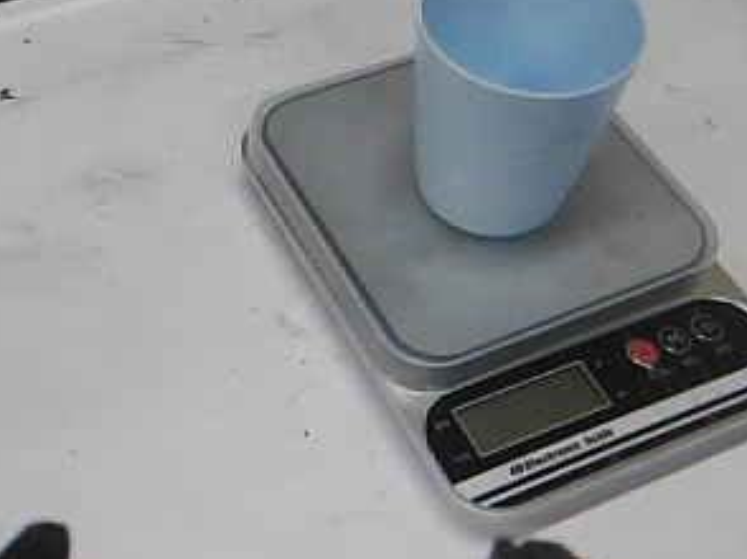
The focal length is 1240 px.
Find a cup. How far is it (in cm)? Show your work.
Position in the image: (527, 31)
Endpoints: (415, 90), (621, 90)
Size in the image = 621 − 415 = 206 px
Actual size ≈ 6.8 cm
Depth = focal length × actual size / size in the image = 1240 × 6.8 / 206 = 40.9 cm
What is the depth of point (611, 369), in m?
0.446
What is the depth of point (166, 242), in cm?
50.2
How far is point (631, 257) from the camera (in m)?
0.460
